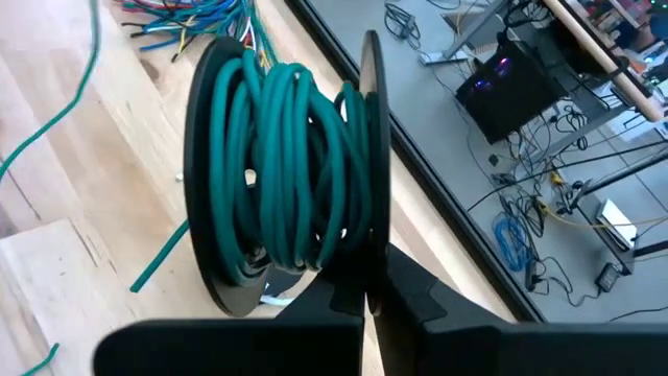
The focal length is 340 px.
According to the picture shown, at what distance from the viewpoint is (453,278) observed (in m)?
0.371

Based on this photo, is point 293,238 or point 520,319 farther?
point 520,319

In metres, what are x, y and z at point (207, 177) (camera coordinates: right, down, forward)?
(-0.033, -0.003, 0.087)

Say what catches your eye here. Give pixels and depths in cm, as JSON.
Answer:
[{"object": "black spool", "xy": [378, 157], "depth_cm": 8.1}]

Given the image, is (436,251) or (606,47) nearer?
(436,251)

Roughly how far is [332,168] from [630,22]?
247.9 cm

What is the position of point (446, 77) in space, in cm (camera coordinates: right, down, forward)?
(79.9, -80.8, 243.1)

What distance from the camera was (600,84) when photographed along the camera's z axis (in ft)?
6.157

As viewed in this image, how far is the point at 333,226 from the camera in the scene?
0.288 feet

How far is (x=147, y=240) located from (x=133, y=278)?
0.027 meters

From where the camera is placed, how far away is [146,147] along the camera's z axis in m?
0.264

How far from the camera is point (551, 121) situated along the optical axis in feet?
7.875

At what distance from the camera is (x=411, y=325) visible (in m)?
0.063

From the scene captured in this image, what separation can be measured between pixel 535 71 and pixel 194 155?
2.372 meters

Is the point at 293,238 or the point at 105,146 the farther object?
the point at 105,146

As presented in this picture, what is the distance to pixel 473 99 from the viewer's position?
2.307 metres

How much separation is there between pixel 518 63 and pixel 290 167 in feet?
7.825

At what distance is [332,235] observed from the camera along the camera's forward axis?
88mm
